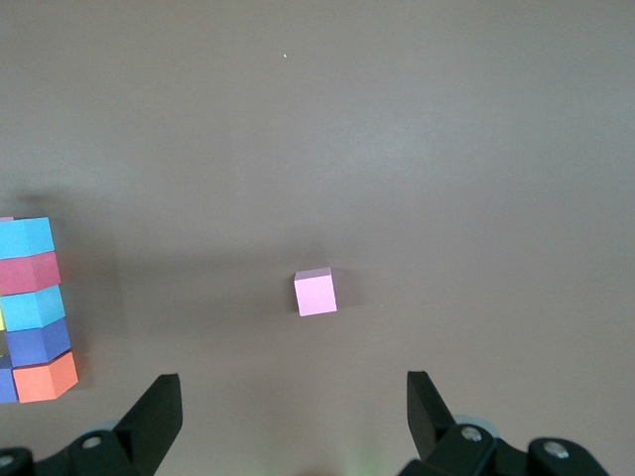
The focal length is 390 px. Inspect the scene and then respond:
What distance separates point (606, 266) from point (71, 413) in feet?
3.286

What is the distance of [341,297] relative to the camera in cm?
67.3

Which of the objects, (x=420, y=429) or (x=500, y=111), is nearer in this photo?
(x=420, y=429)

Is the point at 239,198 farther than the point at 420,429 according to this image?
Yes

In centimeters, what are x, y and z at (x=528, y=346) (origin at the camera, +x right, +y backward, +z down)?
(37.1, -67.8, 19.1)

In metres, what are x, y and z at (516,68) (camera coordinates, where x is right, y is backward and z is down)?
(0.318, -0.616, -0.277)

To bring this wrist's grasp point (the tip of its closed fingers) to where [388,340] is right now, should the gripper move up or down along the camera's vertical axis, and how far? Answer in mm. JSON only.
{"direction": "down", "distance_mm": 120}

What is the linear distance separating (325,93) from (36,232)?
0.535 metres

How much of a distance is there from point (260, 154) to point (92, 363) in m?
0.492

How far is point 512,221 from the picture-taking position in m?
0.650

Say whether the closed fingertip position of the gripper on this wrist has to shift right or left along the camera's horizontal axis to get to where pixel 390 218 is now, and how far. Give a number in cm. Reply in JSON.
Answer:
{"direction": "right", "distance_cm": 13.0}

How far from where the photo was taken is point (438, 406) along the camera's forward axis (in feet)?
0.396

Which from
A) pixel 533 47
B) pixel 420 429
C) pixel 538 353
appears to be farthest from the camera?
pixel 538 353

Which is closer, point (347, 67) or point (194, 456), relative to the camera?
point (347, 67)

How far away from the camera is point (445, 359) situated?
2.245 ft

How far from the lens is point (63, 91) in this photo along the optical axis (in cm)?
63.5

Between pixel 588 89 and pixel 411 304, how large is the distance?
1.498 ft

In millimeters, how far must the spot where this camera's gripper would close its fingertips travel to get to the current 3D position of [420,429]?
54

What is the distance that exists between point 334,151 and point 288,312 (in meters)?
0.291

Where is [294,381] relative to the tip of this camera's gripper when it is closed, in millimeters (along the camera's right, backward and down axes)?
(-36, -532, 198)

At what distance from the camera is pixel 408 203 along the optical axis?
25.57 inches

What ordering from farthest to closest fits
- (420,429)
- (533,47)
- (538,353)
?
(538,353) → (533,47) → (420,429)

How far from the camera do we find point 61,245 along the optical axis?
2.201 ft

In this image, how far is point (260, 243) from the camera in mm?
664

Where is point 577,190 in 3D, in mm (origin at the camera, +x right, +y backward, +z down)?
(434, -640, -82)

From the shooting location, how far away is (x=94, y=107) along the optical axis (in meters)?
0.638

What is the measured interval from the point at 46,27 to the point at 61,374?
1.901 feet
